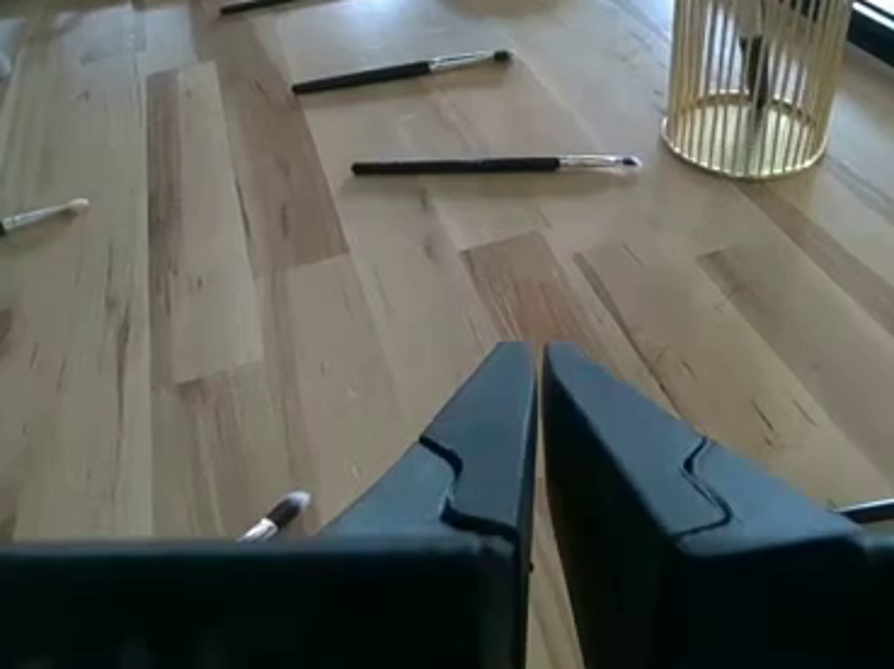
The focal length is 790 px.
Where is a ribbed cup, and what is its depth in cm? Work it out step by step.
Position in the image: (764, 37)
Edge pixels: (672, 36), (844, 47)
Size in the image = sqrt((844 - 672)**2 + (47 - 36)**2) = 172 px
Physical size ~ 7.3 cm
Distance = focal length * physical size / size in the image = 790 * 7.3 / 172 = 33.5 cm
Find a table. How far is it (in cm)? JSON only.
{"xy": [846, 357], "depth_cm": 28.0}
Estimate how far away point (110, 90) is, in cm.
48.4
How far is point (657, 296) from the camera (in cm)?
31.0
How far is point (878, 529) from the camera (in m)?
0.230
